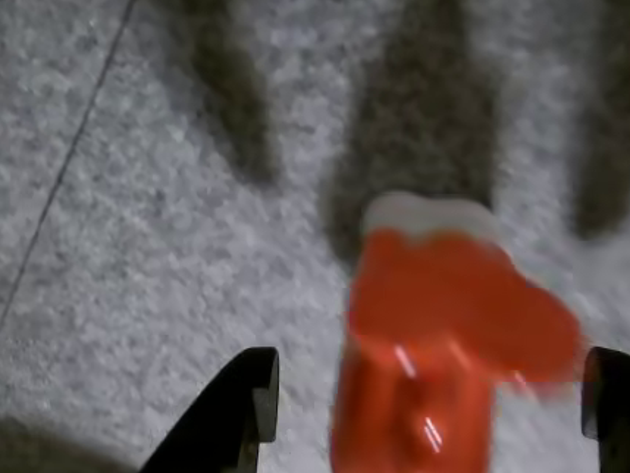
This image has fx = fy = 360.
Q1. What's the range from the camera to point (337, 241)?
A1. 0.149 m

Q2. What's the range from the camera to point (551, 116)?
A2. 0.115 m

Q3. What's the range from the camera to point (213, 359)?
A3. 0.190 m

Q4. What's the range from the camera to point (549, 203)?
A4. 0.129 m

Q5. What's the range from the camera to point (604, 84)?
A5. 0.109 m

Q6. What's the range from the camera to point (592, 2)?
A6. 0.100 m

